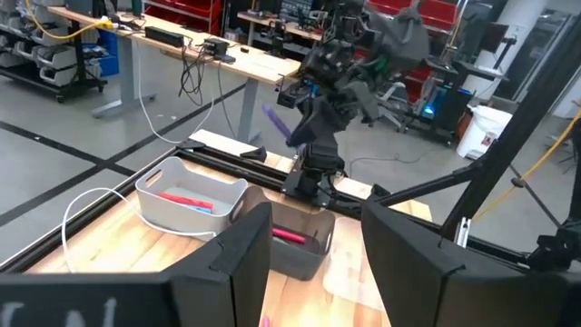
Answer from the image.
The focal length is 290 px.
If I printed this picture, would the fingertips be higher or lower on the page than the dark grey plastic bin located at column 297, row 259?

higher

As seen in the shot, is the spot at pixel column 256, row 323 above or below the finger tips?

below

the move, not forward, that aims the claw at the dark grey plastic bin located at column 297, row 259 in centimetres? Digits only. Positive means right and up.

[-0.4, -28.2]

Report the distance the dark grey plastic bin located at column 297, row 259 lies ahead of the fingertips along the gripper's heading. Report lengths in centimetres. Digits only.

34.3

